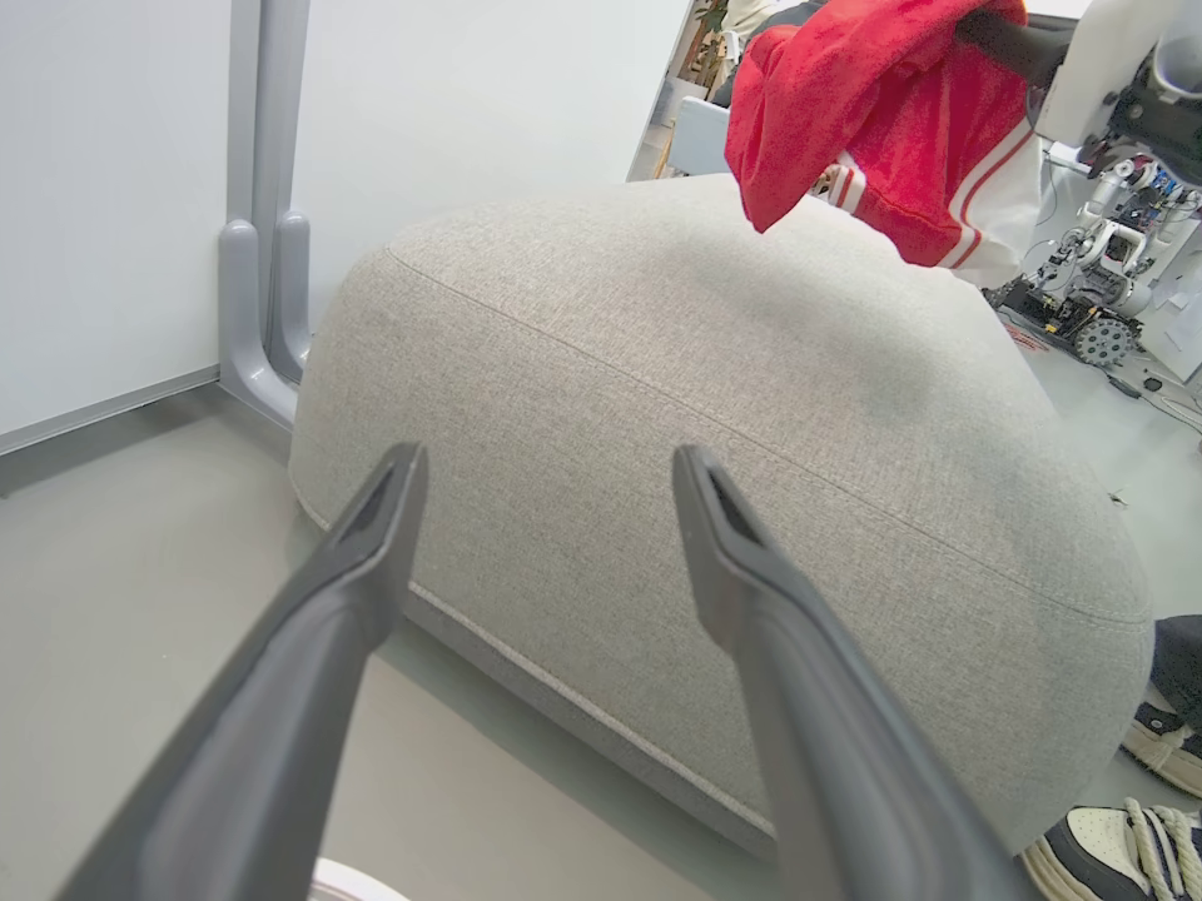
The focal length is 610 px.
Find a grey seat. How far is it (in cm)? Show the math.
Location: (567, 333)
Opposite edges: (387, 248), (1116, 744)
Size in pixels = √((1116 − 387)² + (744 − 248)²) = 882 px
True size ≈ 49.7 cm
Distance from the camera = focal length × true size / size in pixels = 610 × 49.7 / 882 = 34.4 cm
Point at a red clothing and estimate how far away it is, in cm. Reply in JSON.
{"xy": [874, 98], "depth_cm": 33.3}
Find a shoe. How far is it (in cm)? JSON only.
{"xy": [1118, 855], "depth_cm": 47.2}
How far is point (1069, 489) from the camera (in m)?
0.34
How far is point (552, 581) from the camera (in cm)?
37.4
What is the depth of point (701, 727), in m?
0.36
